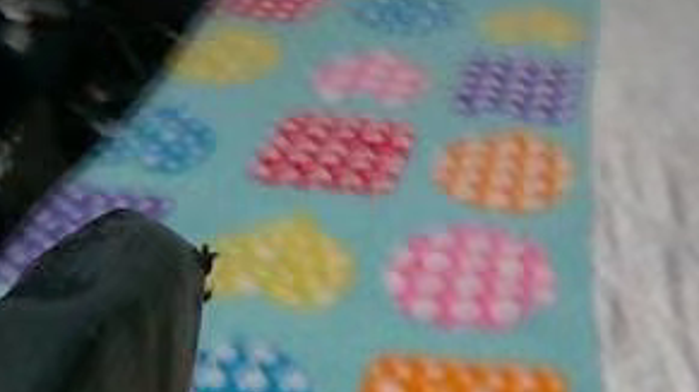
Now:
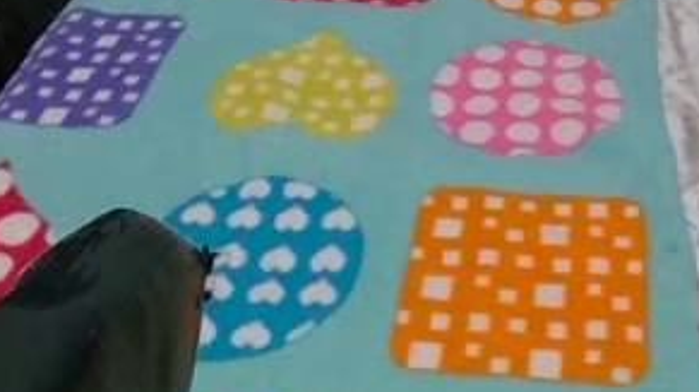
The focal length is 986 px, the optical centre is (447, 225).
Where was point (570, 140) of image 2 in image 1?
[507, 318]
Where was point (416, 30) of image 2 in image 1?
[379, 215]
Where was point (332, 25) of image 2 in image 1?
[305, 209]
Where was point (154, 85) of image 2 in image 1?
hidden
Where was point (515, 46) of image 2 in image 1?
[465, 233]
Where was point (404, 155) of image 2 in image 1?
[358, 326]
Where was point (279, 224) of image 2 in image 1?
[241, 386]
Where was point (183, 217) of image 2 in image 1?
hidden
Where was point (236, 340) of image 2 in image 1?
out of view
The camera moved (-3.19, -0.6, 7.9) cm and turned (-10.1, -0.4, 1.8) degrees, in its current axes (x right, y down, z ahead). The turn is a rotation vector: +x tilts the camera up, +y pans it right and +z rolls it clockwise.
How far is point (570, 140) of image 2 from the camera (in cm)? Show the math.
Same point in image 1: (507, 318)
Lens distortion: small
Without the rotation = (507, 318) rotated by (10.1, 0.4, -1.8) degrees = (514, 142)
Parallax in x = 514 - 570 = -56 px
Pixels from centre = 514 - 447 = 67 px
Depth = (focal length · move right - pixels from centre · move ahead) / parallax = (986 · (-3.19) - 67 · 7.9) / (-56) = (-3145.34 - 529.3) / (-56) = -3674.64 / (-56) = 65.6 cm
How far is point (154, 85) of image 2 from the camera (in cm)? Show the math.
Same point in image 1: hidden, so can't triangulate
Depth by eye ≈ 69.0 cm
